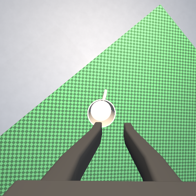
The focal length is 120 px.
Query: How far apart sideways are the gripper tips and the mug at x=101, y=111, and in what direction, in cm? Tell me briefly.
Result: Roughly 4.7 cm to the left.
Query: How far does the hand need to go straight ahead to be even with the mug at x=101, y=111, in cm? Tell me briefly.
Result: The mug at x=101, y=111: 33.1 cm.
